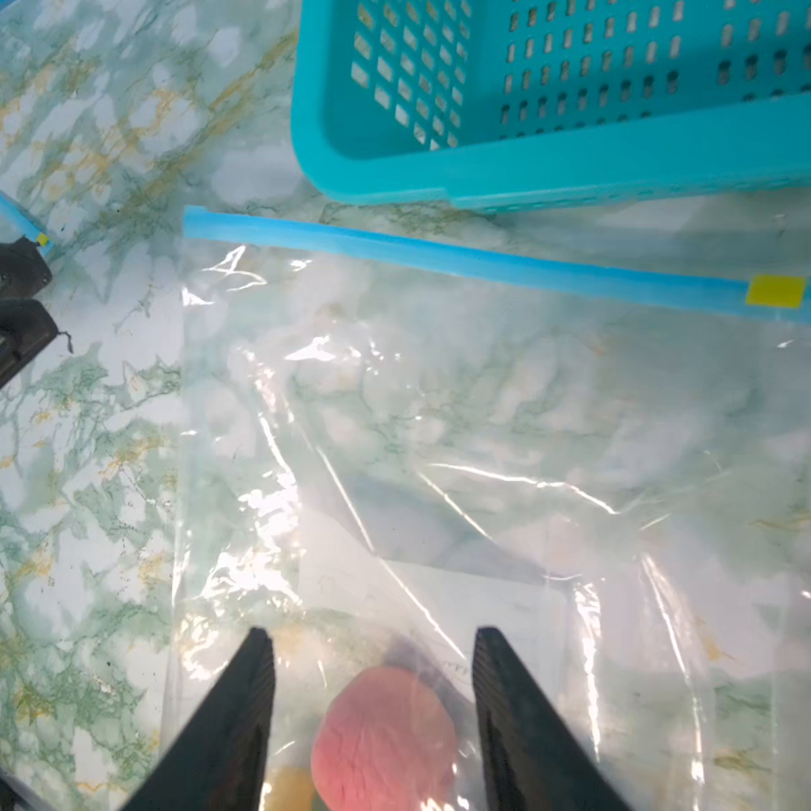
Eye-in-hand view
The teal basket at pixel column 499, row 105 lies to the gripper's right.
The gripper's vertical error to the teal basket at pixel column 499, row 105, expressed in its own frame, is 4.3 in up.
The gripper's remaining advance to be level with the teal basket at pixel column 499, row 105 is 8.1 in.
